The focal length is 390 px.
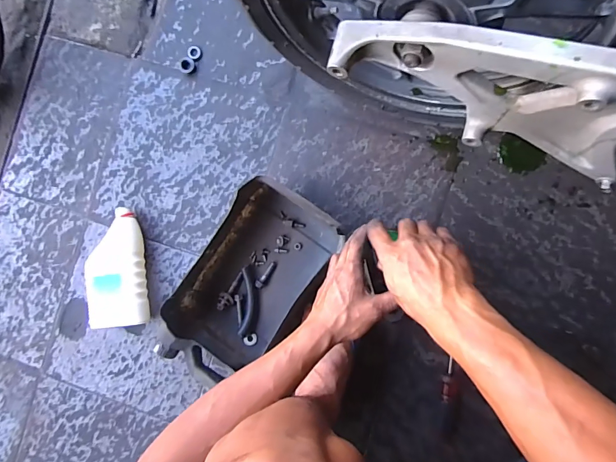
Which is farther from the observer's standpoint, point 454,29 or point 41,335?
point 41,335

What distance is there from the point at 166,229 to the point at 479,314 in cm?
53.3

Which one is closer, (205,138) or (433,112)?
(433,112)

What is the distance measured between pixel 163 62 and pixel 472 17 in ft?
1.698

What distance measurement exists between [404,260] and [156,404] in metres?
0.535

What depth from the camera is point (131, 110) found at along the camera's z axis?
700mm

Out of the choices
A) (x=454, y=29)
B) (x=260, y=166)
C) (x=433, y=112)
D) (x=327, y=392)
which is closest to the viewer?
(x=454, y=29)

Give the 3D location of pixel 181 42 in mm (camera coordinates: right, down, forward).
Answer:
(-217, -325, 693)

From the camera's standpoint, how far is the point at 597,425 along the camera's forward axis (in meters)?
0.264

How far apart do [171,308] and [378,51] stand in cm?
49.0

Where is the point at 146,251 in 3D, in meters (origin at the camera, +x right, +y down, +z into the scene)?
(-0.284, 0.037, 0.694)

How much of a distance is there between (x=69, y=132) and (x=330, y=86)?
476mm

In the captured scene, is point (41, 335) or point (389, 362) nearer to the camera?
point (389, 362)

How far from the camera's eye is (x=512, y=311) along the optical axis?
0.621 metres

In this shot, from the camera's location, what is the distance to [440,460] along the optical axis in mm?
618

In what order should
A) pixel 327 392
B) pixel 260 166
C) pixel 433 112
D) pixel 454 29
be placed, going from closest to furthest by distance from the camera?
1. pixel 454 29
2. pixel 327 392
3. pixel 433 112
4. pixel 260 166

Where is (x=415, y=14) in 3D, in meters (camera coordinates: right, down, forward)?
(0.110, -0.222, 0.409)

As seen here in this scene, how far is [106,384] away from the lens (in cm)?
69.4

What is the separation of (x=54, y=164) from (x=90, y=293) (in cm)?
25.2

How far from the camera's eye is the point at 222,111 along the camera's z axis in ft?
2.249

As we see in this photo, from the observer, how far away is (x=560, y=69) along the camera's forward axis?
0.340m

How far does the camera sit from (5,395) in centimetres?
71.3

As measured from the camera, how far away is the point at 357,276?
0.473 metres
